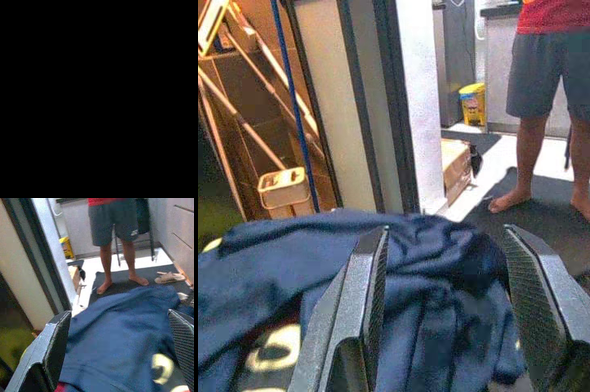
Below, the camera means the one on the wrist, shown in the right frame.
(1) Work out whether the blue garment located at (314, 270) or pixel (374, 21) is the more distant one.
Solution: pixel (374, 21)
